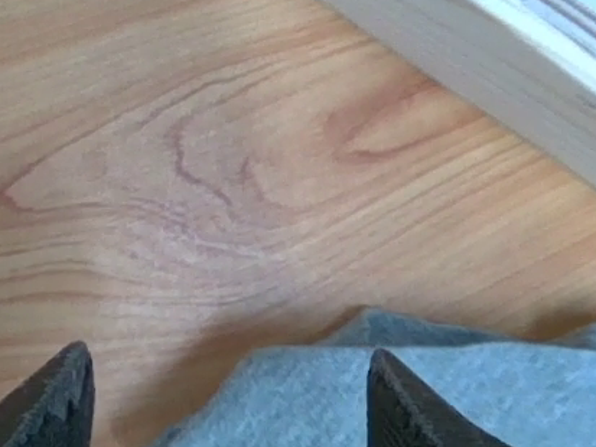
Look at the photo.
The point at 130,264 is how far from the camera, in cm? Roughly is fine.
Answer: 21 cm
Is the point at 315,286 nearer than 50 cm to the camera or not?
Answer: yep
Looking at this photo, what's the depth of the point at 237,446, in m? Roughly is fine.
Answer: 0.20 m
